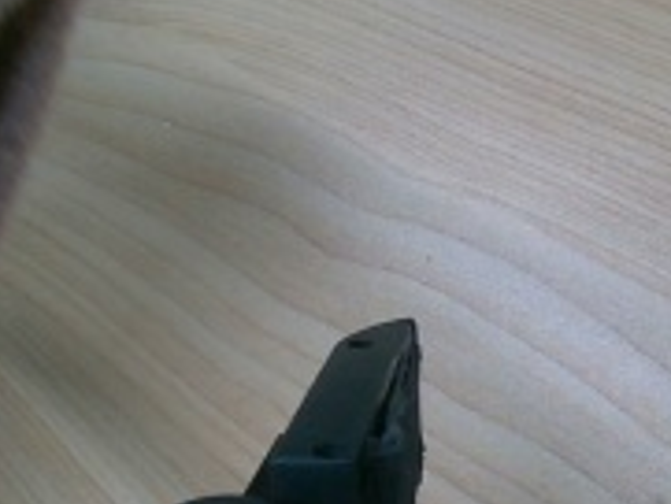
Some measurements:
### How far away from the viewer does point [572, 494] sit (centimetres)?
Roughly 14 cm

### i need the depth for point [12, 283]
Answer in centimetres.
Roughly 22 cm

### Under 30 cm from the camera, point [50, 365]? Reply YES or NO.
YES

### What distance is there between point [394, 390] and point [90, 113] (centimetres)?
Roughly 19 cm

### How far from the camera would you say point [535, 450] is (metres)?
Roughly 0.15 m

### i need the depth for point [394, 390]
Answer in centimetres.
Roughly 9 cm

